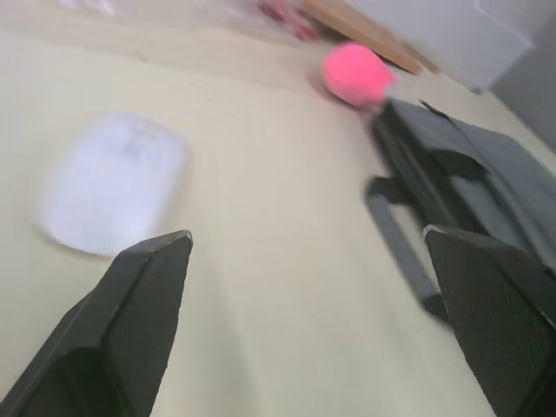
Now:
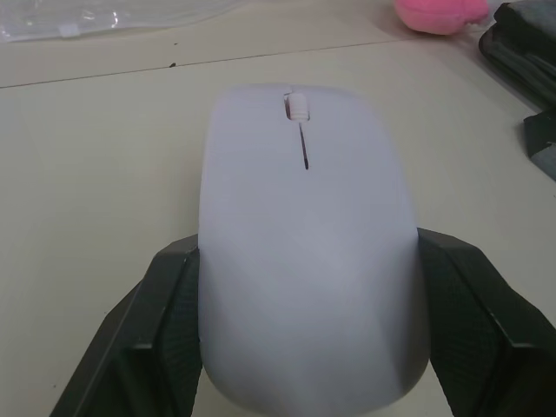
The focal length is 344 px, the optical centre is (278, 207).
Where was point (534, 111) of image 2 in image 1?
[386, 175]
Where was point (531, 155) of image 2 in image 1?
[367, 201]
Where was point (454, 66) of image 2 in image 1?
[351, 129]
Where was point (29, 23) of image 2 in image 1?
out of view
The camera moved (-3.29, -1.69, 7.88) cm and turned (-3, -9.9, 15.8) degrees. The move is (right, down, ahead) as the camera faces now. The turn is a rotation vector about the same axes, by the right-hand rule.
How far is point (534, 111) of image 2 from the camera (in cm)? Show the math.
In image 1: (386, 175)
Lens distortion: small
Without the rotation = (386, 175) rotated by (3, 9.9, -15.8) degrees = (439, 115)
Shift in x = 439 - 534 = -95 px
Pixels from centre = 439 - 278 = 161 px
Depth = (focal length · move right - pixels from centre · move ahead) / shift = (344 · (-3.29) - 161 · 7.88) / (-95) = (-1131.76 - 1268.68) / (-95) = -2400.44 / (-95) = 25.3 cm
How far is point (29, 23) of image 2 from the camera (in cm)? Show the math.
In image 1: out of view, so can't triangulate
Estimated depth ≈ 24.9 cm
